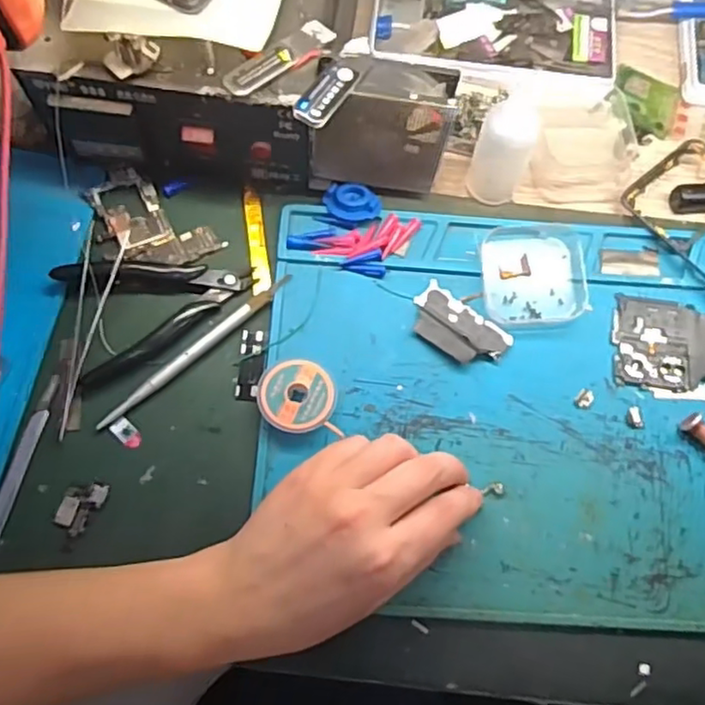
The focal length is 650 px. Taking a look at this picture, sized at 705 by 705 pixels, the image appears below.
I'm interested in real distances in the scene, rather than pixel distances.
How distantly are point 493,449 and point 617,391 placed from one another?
0.284 feet

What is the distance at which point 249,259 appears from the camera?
413 mm

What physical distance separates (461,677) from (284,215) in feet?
0.96

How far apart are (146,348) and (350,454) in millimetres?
147

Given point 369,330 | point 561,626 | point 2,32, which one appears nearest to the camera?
point 2,32

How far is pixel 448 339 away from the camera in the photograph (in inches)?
15.56

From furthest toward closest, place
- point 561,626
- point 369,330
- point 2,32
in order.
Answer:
1. point 369,330
2. point 561,626
3. point 2,32

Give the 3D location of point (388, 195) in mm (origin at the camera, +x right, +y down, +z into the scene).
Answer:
(24, -105, 437)

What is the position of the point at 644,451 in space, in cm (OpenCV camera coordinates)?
(17.3, 5.9, 38.4)

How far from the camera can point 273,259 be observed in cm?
41.3

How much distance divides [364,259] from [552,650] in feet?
0.82

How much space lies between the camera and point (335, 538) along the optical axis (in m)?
0.30

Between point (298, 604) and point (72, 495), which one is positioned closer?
point (298, 604)

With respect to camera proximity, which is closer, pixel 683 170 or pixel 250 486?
pixel 250 486

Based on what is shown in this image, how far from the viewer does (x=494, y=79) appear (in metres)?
0.47

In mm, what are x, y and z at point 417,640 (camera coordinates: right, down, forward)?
(35, 156, 346)

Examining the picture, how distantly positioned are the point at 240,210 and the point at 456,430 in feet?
0.65

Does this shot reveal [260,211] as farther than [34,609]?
Yes

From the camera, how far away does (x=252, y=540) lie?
1.041 ft

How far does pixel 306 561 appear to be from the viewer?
0.30 metres

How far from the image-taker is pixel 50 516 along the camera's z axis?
0.35 meters

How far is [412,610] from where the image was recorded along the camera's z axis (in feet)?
1.14

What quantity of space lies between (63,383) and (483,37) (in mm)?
379
